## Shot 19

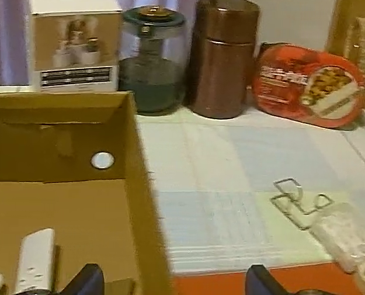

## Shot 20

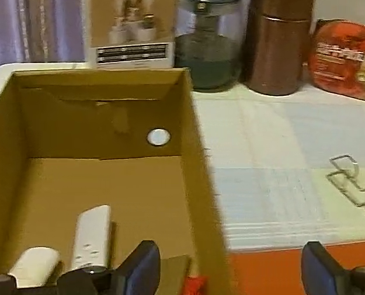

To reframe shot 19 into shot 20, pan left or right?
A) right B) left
B

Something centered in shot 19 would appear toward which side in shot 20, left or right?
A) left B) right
B

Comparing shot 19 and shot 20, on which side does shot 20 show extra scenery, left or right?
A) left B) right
A

